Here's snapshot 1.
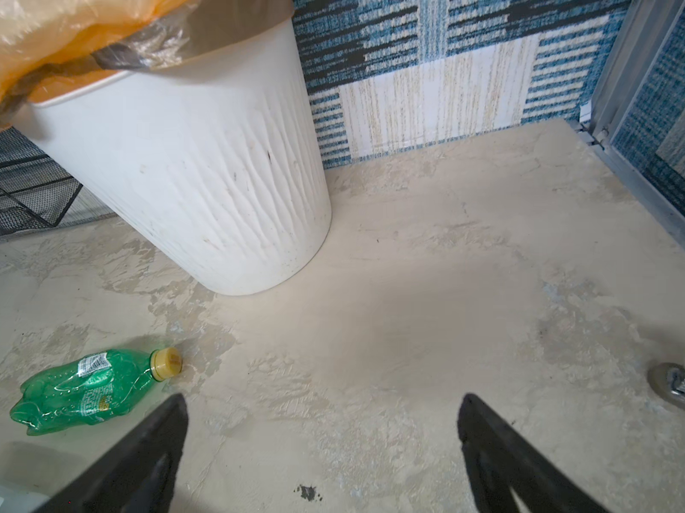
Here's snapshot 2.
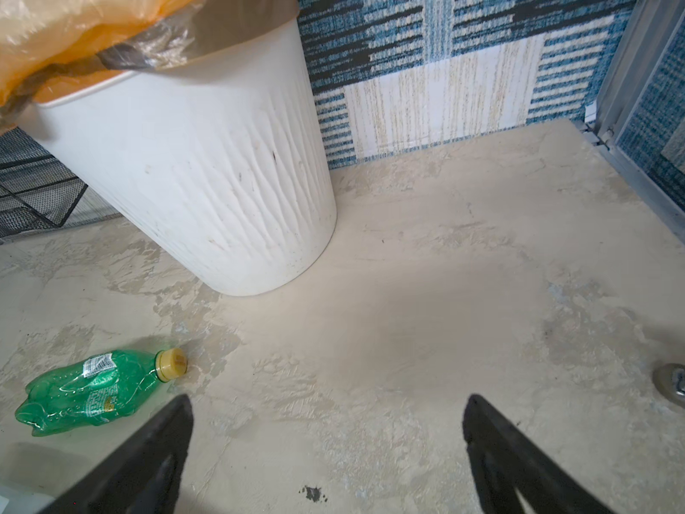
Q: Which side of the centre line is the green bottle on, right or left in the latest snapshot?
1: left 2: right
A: 1
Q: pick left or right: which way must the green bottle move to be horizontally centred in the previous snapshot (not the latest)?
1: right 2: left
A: 1
